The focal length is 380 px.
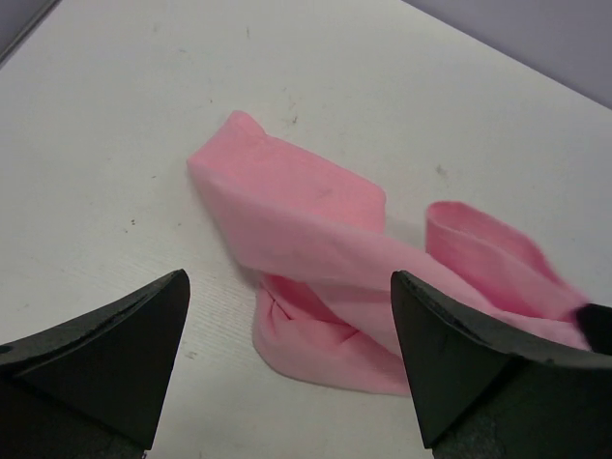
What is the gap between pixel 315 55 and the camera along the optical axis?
0.484m

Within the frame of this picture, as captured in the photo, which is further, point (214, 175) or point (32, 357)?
point (214, 175)

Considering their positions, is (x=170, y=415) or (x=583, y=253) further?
(x=583, y=253)

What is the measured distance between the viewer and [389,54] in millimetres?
518

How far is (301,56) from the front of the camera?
47.7 centimetres

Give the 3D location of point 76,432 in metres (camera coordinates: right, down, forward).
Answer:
(-0.047, 0.041, 0.075)

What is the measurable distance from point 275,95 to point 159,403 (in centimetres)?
39.3

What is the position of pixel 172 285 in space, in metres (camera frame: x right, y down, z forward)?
(-0.046, 0.019, 0.130)

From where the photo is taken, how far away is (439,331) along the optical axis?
0.097 metres

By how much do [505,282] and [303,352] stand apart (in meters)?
0.193

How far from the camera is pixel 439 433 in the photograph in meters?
0.097

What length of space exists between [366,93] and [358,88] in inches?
0.50

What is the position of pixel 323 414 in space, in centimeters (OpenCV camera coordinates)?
(1.6, 17.0, 34.7)

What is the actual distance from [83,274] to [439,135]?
436mm

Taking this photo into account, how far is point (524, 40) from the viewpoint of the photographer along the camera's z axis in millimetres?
558

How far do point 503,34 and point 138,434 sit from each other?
2.181 ft

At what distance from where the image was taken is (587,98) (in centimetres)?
60.1

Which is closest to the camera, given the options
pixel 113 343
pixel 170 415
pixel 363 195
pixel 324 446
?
pixel 113 343

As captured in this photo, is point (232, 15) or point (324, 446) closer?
point (324, 446)

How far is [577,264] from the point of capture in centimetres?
48.6

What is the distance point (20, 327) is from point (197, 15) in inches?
15.17

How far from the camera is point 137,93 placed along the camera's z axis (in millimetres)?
404

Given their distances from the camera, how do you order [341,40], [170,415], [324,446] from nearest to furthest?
[170,415]
[324,446]
[341,40]
